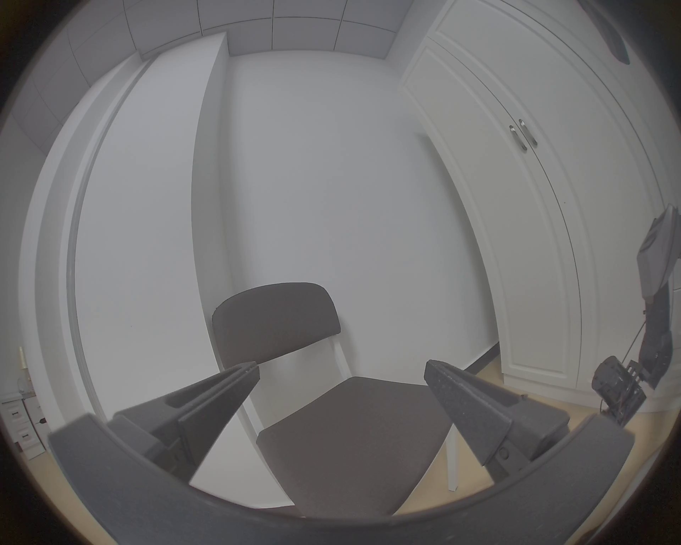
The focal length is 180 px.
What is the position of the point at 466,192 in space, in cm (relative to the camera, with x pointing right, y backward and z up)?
(57.8, -69.3, 36.9)

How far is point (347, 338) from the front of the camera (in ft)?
2.421

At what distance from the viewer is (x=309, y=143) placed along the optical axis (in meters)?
0.833

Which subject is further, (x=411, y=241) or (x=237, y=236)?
(x=411, y=241)

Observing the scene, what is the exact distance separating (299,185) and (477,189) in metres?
0.796

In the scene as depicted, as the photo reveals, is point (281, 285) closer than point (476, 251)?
Yes

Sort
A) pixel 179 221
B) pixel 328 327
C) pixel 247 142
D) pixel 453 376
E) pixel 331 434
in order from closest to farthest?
pixel 453 376
pixel 331 434
pixel 179 221
pixel 328 327
pixel 247 142

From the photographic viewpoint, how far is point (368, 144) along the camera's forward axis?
91.7cm

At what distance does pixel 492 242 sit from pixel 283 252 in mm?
892

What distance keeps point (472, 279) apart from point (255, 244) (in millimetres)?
1170

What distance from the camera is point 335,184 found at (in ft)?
2.716

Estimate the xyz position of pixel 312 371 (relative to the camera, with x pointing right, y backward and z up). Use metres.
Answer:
(-0.112, -0.674, -0.394)

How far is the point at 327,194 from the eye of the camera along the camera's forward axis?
81.0 centimetres

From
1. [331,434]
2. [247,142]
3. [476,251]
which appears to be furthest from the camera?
[476,251]

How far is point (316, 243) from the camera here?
0.766 metres

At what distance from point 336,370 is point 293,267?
45.9cm

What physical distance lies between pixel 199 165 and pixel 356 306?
80.5 cm

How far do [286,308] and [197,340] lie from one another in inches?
10.23

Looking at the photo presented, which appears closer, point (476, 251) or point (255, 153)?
point (255, 153)

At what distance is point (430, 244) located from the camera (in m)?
0.902

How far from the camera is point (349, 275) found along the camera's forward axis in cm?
77.9

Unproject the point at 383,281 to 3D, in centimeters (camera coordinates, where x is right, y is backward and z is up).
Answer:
(19.4, -81.0, -4.0)

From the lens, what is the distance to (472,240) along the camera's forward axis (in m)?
0.992
